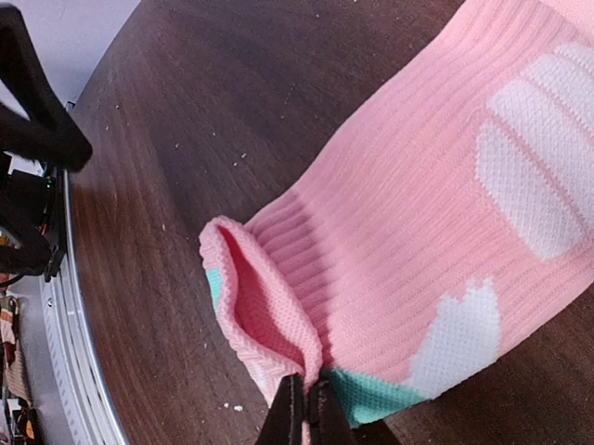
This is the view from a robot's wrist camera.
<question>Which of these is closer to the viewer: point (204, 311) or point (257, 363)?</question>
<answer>point (257, 363)</answer>
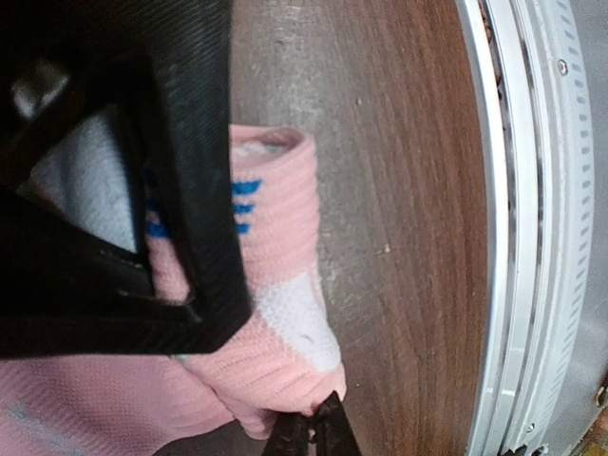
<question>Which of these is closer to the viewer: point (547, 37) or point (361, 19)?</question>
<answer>point (361, 19)</answer>
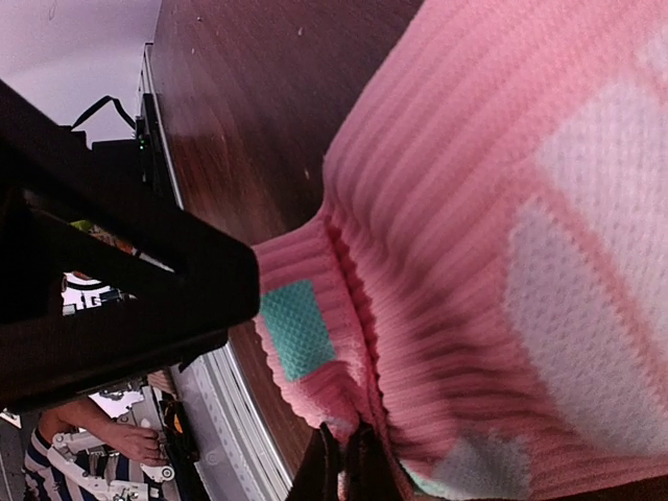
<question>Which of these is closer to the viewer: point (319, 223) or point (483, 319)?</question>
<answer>point (483, 319)</answer>
